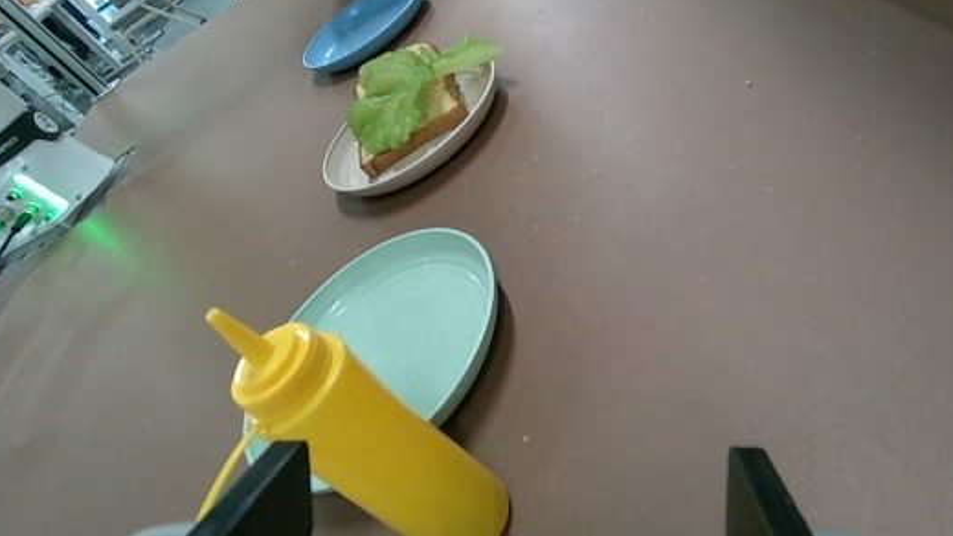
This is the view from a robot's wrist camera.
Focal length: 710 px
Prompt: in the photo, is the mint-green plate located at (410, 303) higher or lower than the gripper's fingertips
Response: higher

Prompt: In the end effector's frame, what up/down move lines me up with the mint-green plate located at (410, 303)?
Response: 5.3 cm down

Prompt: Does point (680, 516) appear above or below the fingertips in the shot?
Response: below

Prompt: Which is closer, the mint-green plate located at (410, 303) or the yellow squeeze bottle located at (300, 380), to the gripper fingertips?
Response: the yellow squeeze bottle

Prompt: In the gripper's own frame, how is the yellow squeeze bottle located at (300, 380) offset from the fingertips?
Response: 9.1 cm to the left, then 2.0 cm down, then 10.3 cm forward

